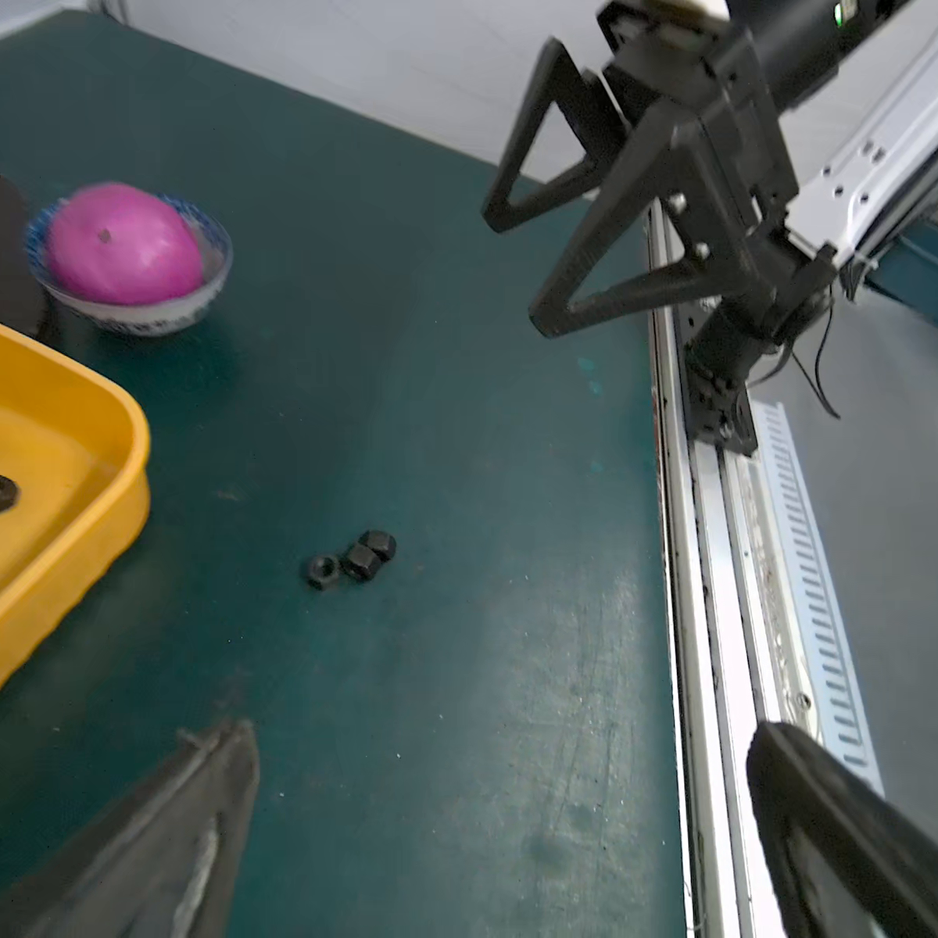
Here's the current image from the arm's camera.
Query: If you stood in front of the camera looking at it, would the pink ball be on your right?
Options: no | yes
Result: yes
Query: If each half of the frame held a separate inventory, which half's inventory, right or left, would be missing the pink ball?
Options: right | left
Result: right
